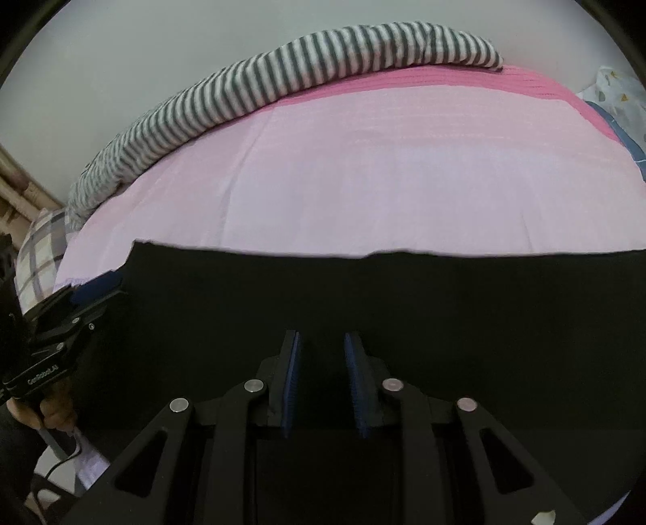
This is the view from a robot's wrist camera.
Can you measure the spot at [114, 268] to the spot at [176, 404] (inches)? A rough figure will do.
I'd say 12in.

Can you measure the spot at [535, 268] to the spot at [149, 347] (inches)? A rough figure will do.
I'd say 11in.

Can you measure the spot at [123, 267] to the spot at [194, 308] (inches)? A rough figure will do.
I'd say 5in.

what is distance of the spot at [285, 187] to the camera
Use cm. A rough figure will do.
Estimated at 20cm.

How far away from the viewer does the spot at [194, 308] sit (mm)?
158mm or so.

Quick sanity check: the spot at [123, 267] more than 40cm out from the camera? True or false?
False

